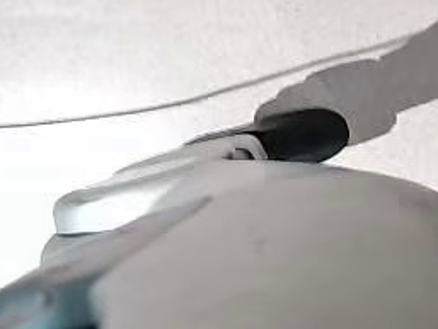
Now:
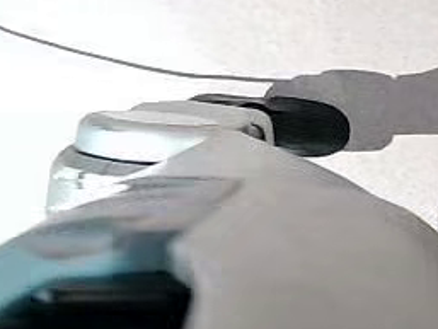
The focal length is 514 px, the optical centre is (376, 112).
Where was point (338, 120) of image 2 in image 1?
[333, 120]
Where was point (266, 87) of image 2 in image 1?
[254, 111]
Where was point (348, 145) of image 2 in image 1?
[350, 140]
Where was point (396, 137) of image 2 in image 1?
[397, 116]
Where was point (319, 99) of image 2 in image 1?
[307, 107]
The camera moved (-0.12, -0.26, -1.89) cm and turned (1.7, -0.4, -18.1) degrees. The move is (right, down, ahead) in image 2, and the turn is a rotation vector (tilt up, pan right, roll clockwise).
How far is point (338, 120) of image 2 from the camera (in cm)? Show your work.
Same point in image 1: (333, 120)
Lens distortion: small
With the camera's turn undone = (333, 120) rotated by (-1.7, 0.4, 18.1) degrees = (334, 122)
Shift in x = 334 − 338 = -4 px, too small to triangulate
Depth by eye ≈ 65.7 cm
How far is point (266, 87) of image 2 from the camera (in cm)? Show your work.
Same point in image 1: (254, 111)
Lens distortion: small
With the camera's turn undone = (254, 111) rotated by (-1.7, 0.4, 18.1) degrees = (262, 89)
Shift in x = 262 − 266 = -4 px, too small to triangulate
Depth by eye ≈ 65.5 cm
